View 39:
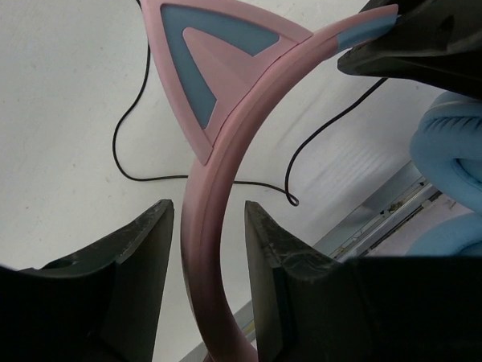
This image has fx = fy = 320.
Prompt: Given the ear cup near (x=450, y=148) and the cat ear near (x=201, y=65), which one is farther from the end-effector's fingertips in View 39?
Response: The ear cup

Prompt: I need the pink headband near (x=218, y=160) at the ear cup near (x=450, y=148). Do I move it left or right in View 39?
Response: Right

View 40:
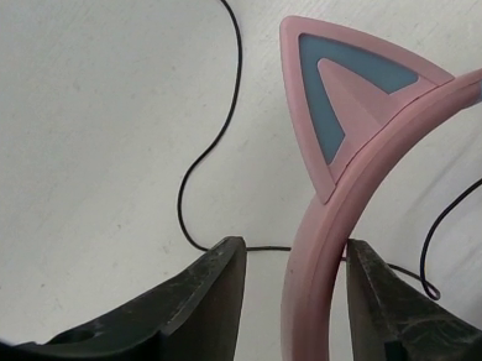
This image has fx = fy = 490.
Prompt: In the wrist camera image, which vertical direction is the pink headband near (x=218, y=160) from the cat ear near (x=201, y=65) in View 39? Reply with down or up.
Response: Down

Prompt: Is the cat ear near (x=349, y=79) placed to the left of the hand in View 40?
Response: No

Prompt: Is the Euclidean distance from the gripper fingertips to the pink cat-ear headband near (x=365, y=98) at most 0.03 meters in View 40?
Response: No

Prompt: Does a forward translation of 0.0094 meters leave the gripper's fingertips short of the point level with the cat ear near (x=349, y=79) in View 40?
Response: Yes

